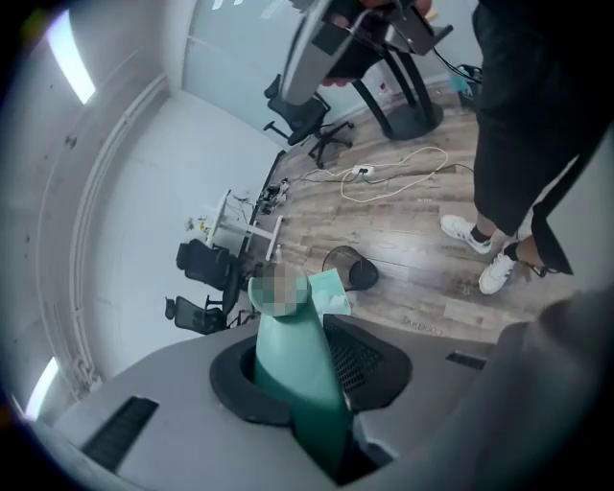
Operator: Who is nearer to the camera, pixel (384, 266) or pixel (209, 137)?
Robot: Looks like pixel (384, 266).
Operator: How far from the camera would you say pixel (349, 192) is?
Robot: About 116.3 cm.
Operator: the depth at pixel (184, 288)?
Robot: 209.3 cm from the camera.
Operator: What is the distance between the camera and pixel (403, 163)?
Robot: The camera is 86.3 cm from pixel (403, 163).
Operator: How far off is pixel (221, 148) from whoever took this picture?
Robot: The camera is 215.4 cm from pixel (221, 148).
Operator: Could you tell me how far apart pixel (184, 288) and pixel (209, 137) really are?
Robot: About 279.5 cm, straight-line.
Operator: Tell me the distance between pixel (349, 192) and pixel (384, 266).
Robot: Around 68.9 cm, point to point.
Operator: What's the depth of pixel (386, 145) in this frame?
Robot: That's 101.3 cm.
